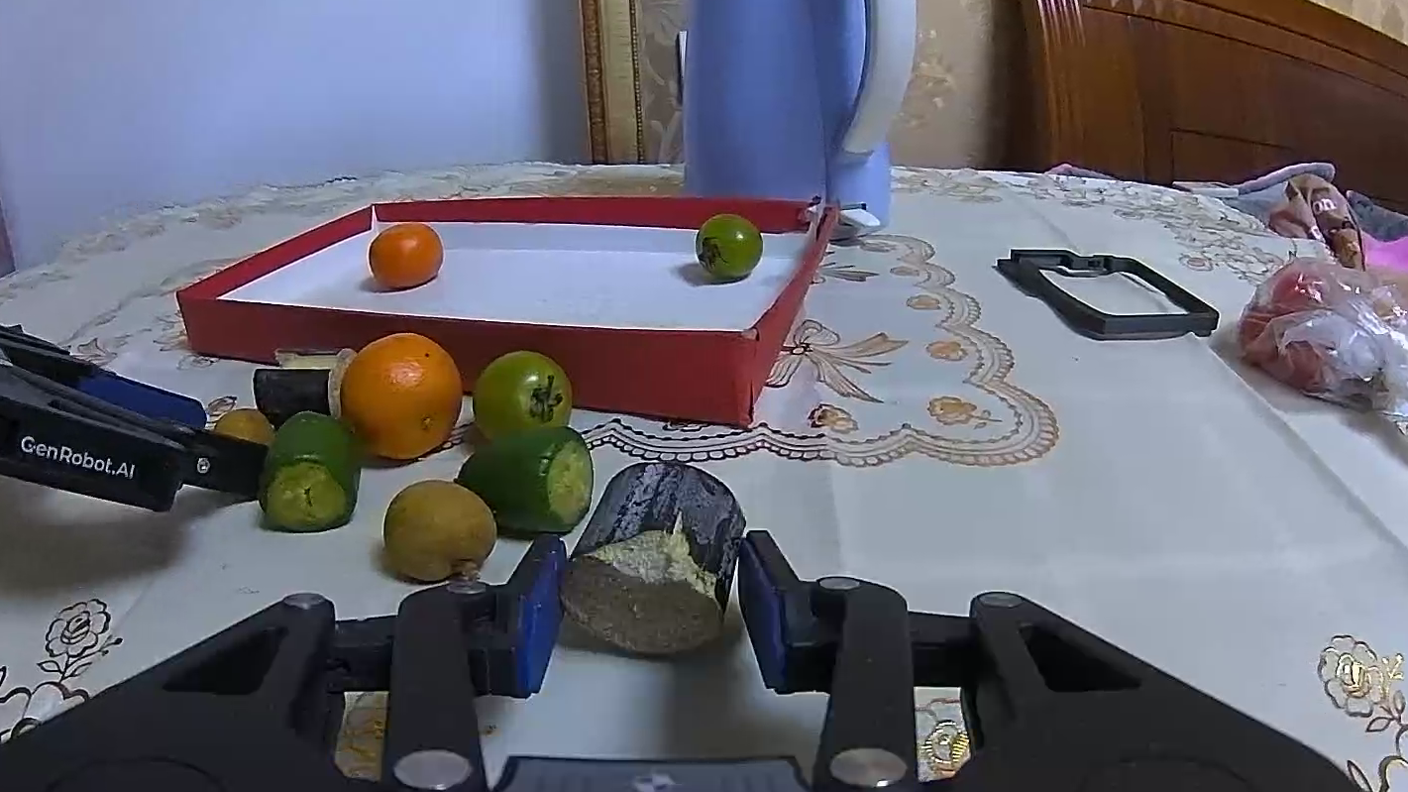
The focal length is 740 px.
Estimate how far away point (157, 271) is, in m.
0.549
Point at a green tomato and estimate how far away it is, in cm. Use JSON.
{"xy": [728, 243], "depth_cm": 37.5}
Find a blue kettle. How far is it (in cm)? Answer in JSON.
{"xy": [800, 11], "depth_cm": 41.5}
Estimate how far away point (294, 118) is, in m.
1.055
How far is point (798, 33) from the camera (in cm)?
42.0
